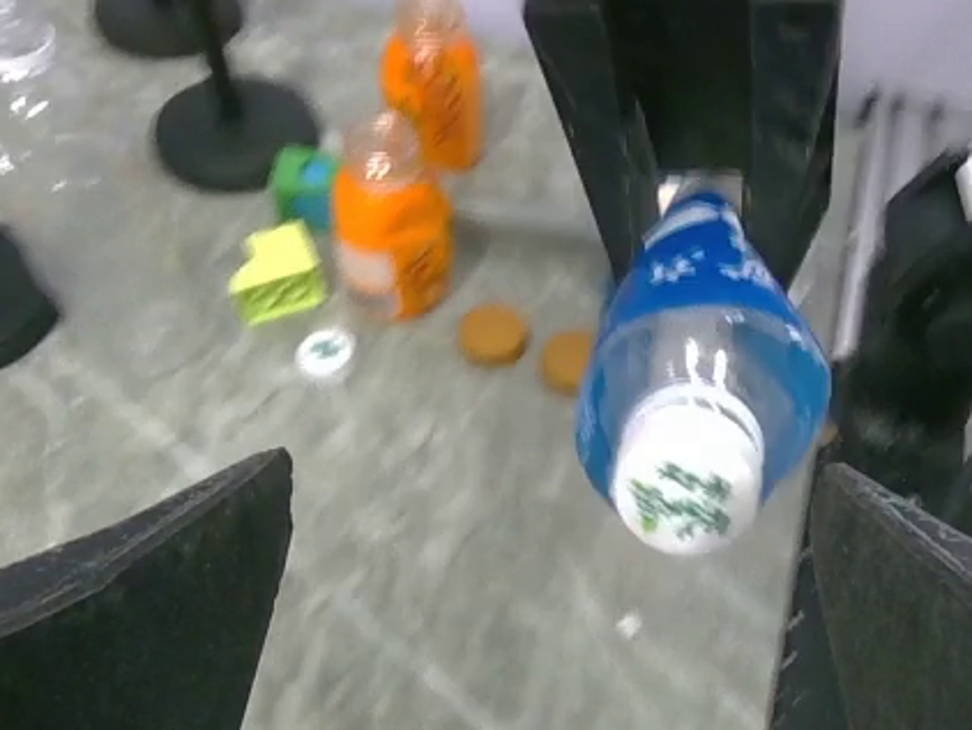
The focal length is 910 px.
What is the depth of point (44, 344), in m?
0.499
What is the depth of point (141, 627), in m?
0.099
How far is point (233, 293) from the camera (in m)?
0.496
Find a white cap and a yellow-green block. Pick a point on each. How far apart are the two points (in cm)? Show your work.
White cap: pixel (689, 459), depth ≈ 17.9 cm
Yellow-green block: pixel (279, 282), depth ≈ 50.9 cm
Gap across the image ≈ 20.6 cm
Depth gap = 50.9 - 17.9 = 33.0 cm
Total distance = sqrt(gap across the image^2 + depth gap^2) = sqrt(20.6^2 + 33.0^2) = 38.9 cm
